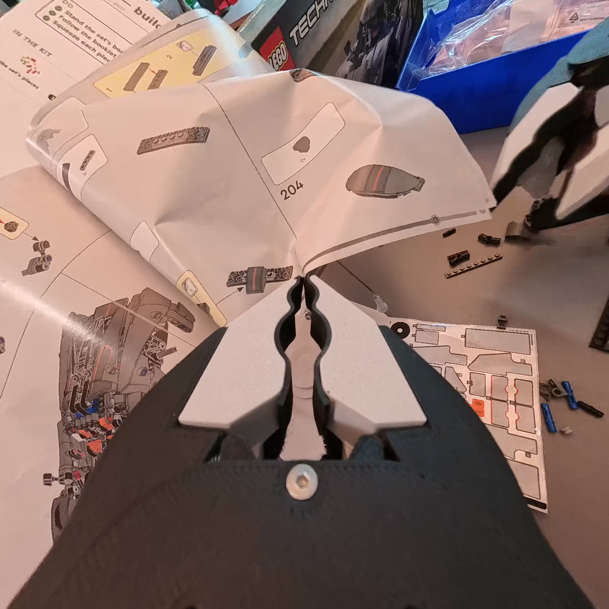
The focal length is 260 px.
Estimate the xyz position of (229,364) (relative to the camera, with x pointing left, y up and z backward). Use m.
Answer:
(0.023, -0.019, -0.080)

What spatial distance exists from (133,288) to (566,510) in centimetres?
36.8

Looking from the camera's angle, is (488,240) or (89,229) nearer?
(89,229)

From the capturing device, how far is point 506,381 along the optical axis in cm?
25.7

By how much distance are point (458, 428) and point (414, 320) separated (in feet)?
0.93

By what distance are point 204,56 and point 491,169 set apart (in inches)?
15.31

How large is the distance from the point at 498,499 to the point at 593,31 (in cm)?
31.4

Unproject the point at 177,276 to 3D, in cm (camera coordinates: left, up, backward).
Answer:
(7.8, 1.7, -15.7)

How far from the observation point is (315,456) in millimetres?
305

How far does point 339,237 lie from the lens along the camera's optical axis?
0.14 meters

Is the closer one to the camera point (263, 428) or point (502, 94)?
point (263, 428)

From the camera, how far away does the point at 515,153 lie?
18.1 centimetres

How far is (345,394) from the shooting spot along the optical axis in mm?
70

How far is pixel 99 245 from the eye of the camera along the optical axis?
166 millimetres

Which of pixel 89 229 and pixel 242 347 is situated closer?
pixel 242 347

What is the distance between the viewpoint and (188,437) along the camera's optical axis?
0.06m

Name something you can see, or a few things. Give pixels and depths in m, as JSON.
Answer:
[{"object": "sticker sheet", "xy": [478, 395], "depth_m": 0.261}, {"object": "blue bin", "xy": [478, 82], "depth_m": 0.349}, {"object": "open booklet", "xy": [99, 346], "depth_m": 0.153}, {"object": "white instruction booklet page", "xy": [263, 171], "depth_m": 0.166}]

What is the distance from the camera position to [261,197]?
0.17 m
